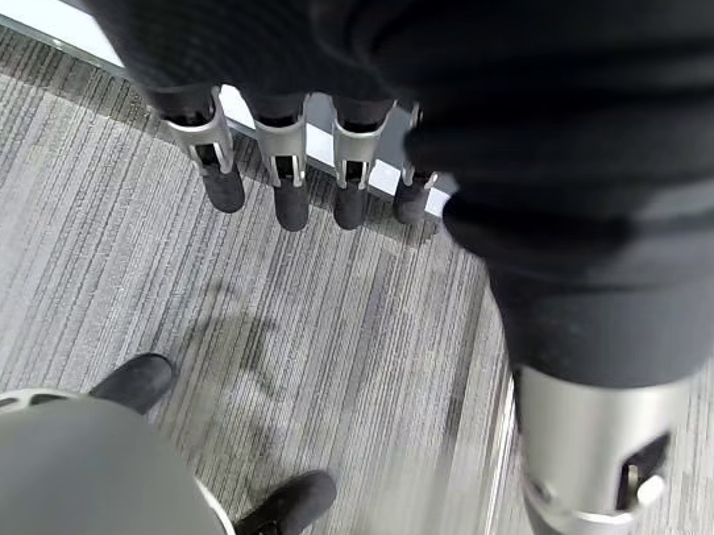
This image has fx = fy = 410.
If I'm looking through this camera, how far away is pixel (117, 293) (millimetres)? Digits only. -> 519
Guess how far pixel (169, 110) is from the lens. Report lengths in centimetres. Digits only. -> 11.4
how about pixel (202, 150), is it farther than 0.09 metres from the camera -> Yes
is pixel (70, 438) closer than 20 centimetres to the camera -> Yes
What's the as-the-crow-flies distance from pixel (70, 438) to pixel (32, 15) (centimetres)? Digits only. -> 42.7
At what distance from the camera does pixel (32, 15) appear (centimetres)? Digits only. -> 38.3
